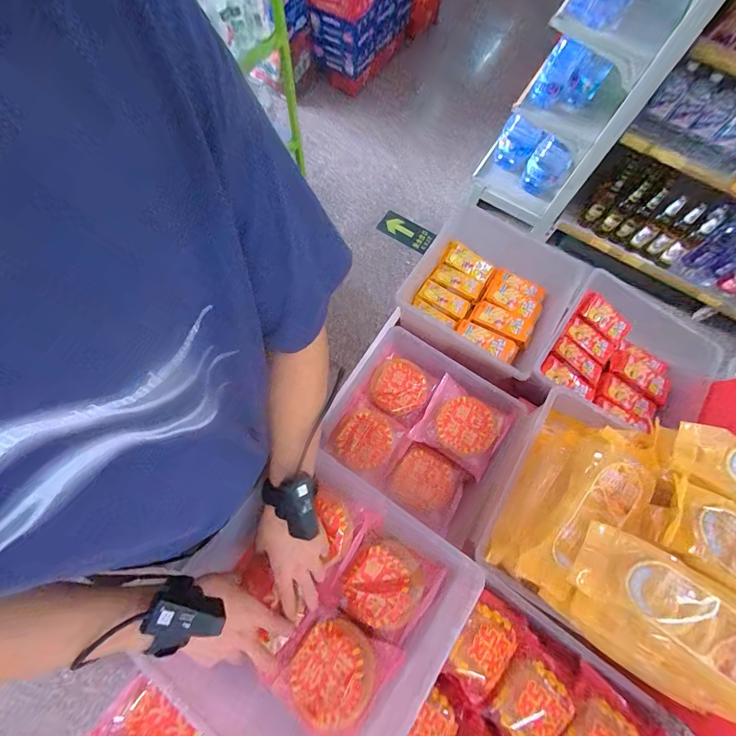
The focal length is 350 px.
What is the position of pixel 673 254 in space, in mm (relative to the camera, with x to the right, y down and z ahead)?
(1297, -482, 1494)

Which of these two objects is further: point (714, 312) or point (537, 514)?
point (714, 312)

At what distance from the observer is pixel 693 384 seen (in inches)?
28.16

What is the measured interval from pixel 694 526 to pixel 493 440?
0.280m

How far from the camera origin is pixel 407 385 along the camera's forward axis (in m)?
0.673

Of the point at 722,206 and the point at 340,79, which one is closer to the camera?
the point at 722,206

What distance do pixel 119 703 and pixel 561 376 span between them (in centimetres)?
84.7

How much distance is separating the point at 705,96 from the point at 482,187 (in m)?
0.786

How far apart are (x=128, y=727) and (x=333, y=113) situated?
2.566 m

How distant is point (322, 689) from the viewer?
0.441 metres

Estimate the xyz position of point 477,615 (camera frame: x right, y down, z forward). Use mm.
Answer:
(136, 307, 436)

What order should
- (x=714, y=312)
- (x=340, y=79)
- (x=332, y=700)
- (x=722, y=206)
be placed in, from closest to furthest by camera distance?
(x=332, y=700)
(x=722, y=206)
(x=714, y=312)
(x=340, y=79)

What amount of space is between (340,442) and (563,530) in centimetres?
36.8

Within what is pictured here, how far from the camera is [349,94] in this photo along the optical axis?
78.72 inches

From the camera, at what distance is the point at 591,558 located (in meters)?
0.385

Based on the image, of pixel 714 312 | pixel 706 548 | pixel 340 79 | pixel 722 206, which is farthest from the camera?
pixel 340 79

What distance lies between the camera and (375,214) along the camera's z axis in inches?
73.14

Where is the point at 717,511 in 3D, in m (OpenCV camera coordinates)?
(0.373, 0.153, 0.375)

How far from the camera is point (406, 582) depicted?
47.8cm

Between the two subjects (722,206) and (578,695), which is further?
(722,206)

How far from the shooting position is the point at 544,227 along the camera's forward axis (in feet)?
5.480

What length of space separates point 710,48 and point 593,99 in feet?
1.068

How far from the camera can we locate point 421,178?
73.69 inches
